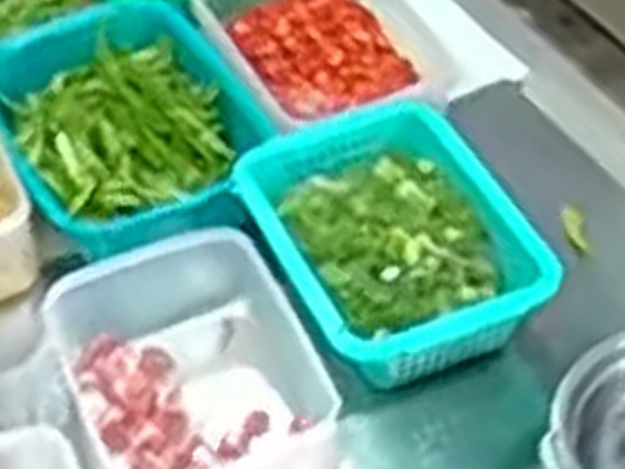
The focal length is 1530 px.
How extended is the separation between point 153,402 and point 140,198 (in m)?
0.185

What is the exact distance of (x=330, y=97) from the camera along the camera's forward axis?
4.007 feet

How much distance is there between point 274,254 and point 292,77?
26.3cm

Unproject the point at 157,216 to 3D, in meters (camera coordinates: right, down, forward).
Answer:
(-0.110, -0.013, 1.094)

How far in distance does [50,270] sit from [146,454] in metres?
0.197

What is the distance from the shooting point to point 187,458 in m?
0.973

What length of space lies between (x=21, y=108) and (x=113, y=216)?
0.458 feet

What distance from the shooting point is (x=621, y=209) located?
42.88 inches

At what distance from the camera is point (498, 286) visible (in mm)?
1018

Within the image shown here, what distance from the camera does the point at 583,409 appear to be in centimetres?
88.9

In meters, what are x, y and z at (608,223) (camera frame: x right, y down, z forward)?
(0.211, -0.008, 1.094)

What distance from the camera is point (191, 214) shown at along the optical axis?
3.582ft

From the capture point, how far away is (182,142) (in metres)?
1.136

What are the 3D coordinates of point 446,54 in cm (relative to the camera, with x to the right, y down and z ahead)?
(10.5, -13.9, 119.2)

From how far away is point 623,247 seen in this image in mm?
1081

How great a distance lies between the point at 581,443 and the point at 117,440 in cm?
30.1

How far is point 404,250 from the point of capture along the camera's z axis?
1.027 m
